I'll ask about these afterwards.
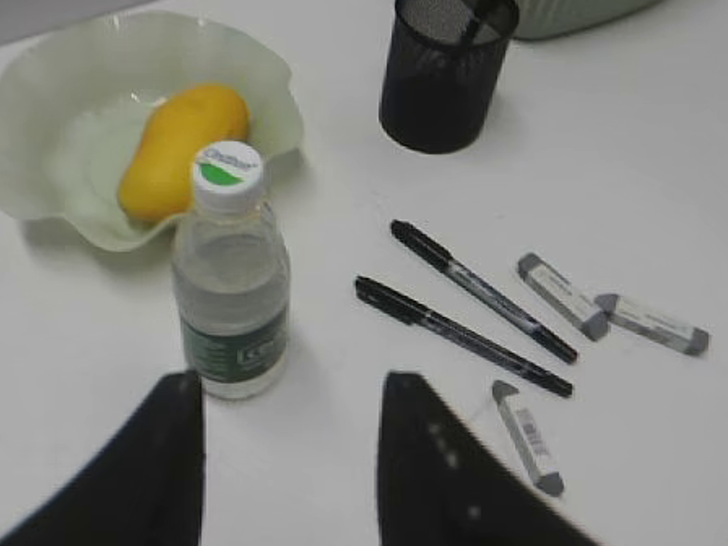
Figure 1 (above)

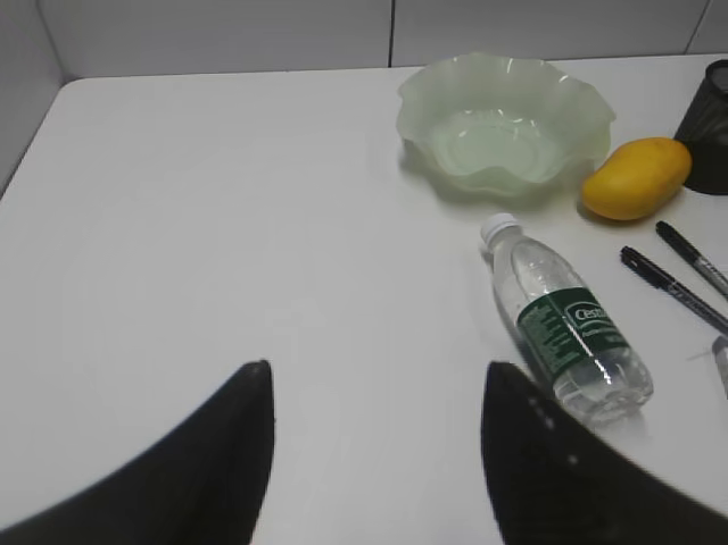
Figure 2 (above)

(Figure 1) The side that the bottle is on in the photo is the left.
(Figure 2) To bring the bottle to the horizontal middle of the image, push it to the left.
